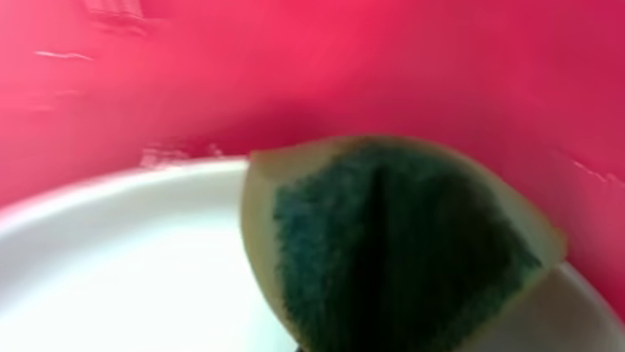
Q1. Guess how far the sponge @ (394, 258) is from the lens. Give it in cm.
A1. around 7.2 centimetres

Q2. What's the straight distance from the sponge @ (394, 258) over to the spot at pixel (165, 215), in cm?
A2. around 4.8 centimetres

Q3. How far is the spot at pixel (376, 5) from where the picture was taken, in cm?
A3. around 10.5 centimetres

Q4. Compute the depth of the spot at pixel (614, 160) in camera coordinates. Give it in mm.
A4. around 116 millimetres

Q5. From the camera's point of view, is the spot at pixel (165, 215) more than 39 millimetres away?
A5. yes

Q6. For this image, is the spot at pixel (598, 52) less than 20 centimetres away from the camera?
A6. yes

